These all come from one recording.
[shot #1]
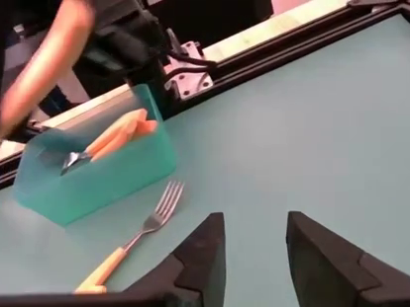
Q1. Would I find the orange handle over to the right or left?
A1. left

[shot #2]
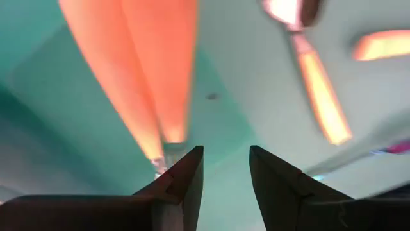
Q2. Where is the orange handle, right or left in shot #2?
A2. right

